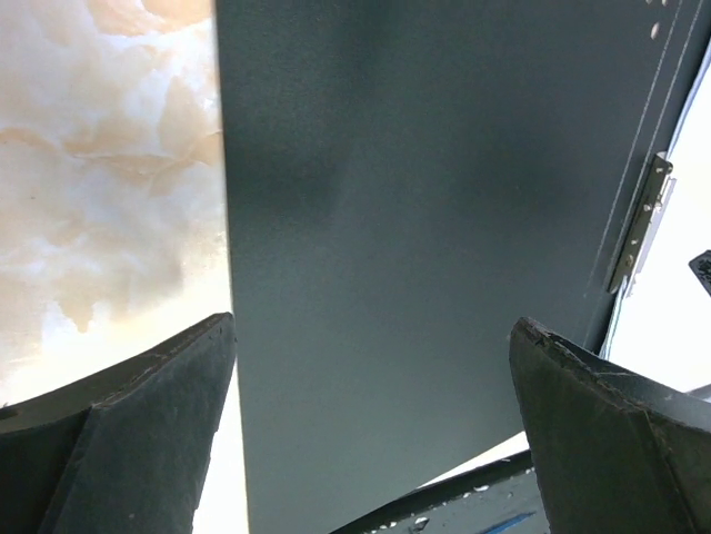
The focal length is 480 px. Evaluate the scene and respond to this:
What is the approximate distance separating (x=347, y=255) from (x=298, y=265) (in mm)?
21

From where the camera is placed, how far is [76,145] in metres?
0.129

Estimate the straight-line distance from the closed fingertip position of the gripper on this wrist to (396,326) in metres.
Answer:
0.082

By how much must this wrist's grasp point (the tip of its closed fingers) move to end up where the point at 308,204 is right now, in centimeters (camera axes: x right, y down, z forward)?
(-2.1, -4.2, 2.5)

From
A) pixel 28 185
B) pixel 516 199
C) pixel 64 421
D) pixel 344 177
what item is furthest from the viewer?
pixel 516 199

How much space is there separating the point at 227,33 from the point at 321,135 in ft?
0.143

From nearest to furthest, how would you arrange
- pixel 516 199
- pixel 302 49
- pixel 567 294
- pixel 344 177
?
pixel 302 49, pixel 344 177, pixel 516 199, pixel 567 294

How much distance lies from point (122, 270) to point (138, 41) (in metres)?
0.066

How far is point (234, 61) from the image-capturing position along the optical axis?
14.0 centimetres

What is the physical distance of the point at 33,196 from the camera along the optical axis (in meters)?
0.129

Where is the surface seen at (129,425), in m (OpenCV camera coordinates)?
(-0.041, 0.028, 0.087)

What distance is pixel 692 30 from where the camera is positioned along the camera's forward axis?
25.3 cm

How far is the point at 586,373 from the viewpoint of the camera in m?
0.096

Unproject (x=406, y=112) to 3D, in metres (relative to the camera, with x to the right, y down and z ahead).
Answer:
(0.019, -0.058, 0.179)

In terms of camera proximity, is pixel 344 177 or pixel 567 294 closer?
pixel 344 177

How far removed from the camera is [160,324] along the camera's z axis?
0.164m

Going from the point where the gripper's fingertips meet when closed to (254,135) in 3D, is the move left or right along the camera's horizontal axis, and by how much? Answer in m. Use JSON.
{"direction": "left", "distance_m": 0.036}

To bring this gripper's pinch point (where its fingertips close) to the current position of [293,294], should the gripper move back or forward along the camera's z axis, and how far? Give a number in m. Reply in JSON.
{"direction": "forward", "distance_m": 0.039}

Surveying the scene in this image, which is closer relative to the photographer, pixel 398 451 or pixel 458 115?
pixel 458 115

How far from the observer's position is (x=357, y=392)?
0.234 meters

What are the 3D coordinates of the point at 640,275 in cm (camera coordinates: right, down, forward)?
(20.5, 0.6, 33.8)

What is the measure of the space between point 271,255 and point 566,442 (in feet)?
0.373

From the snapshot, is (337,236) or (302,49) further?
(337,236)

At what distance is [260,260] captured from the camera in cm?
17.4

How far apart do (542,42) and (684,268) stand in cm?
29.3

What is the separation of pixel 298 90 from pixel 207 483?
166 millimetres

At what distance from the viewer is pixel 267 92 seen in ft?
0.490
